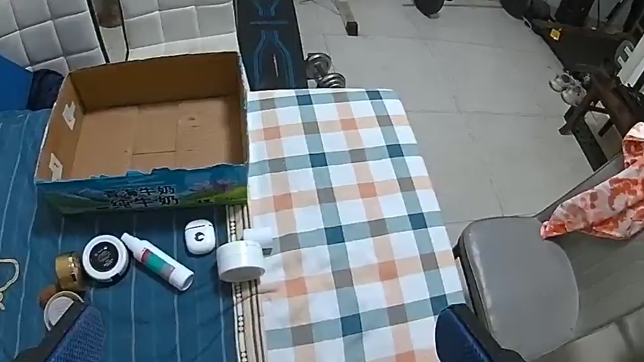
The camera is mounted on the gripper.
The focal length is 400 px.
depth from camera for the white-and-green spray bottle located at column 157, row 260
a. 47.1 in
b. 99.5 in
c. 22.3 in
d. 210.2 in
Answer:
c
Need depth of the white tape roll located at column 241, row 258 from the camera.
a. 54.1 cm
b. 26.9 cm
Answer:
a
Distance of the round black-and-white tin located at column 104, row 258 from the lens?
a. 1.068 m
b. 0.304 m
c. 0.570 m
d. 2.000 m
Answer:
c
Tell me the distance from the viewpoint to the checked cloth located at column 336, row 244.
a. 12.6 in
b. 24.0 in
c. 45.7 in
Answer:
b
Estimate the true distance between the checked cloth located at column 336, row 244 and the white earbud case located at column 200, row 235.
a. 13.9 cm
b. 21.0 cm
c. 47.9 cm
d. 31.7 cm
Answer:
b
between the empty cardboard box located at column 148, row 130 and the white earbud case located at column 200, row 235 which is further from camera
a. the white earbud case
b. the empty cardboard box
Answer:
b
